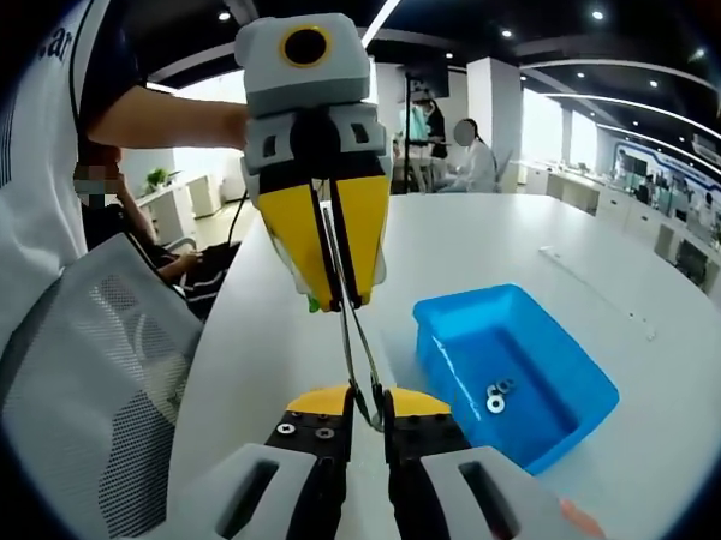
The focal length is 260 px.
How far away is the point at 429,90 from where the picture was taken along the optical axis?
1.471 m

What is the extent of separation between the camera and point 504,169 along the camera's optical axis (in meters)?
1.821

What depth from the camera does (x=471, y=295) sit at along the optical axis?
222 mm

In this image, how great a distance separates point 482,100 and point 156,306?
454.2cm

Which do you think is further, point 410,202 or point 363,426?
point 410,202

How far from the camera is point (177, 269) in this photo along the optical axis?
70.0 cm

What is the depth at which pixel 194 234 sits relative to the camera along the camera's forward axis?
2.766 metres

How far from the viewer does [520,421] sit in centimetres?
14.7

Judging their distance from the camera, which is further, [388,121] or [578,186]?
[388,121]

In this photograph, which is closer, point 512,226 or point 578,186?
point 512,226

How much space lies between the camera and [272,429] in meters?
0.163

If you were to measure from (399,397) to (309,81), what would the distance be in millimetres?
170

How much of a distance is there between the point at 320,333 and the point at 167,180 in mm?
3903

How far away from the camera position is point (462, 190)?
6.796 feet

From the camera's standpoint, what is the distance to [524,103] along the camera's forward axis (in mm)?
3182

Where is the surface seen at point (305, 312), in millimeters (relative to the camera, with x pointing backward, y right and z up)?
(-293, -65, -50)

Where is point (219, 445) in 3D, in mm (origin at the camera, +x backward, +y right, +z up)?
(-142, -113, -138)

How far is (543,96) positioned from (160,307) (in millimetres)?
5906

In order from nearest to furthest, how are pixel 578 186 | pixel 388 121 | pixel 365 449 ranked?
pixel 365 449 < pixel 578 186 < pixel 388 121

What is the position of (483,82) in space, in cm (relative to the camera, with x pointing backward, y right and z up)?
(-287.0, 192.2, 302.2)

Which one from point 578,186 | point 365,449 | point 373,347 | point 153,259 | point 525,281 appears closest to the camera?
point 365,449

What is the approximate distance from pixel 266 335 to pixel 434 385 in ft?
0.593

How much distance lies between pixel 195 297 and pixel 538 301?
2.950 ft
